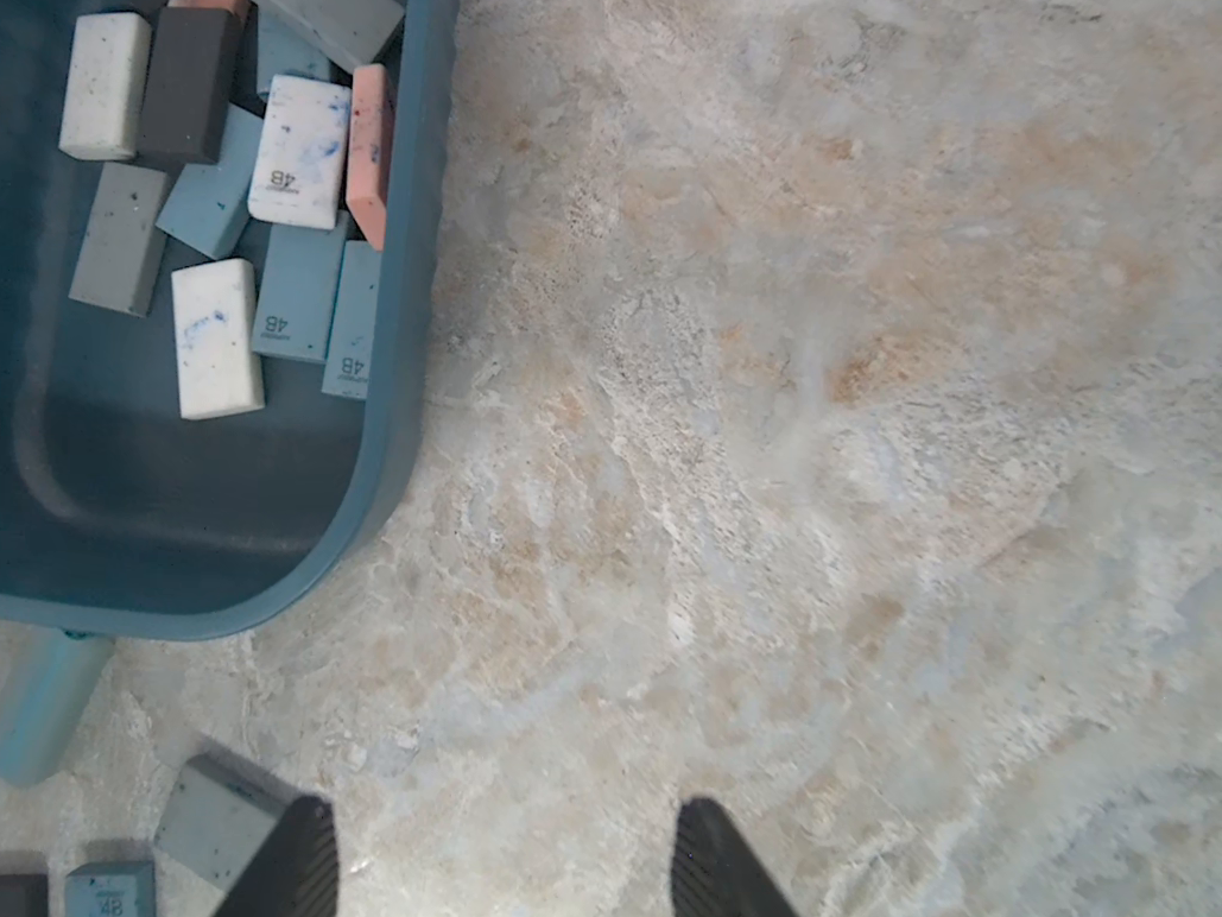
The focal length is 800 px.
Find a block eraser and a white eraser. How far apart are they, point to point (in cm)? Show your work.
Block eraser: at (304, 128), depth ≈ 24.1 cm
White eraser: at (217, 371), depth ≈ 24.5 cm
Difference in the image plane ≈ 7.3 cm
Depth difference = 24.5 - 24.1 = 0.4 cm
Straight-line distance = sqrt(difference in the image plane^2 + depth difference^2) = sqrt(7.3^2 + 0.4^2) = 7.3 cm
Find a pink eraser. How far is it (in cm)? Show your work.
Position in the image: (367, 99)
Opposite edges: (363, 233), (375, 63)
Size in the image = sqrt((375 - 363)^2 + (233 - 63)^2) = 170 px
Actual size ≈ 4.8 cm
Depth = focal length * actual size / size in the image = 800 * 4.8 / 170 = 22.6 cm
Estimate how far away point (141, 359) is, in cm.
26.1
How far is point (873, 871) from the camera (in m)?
0.21
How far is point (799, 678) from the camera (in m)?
0.22
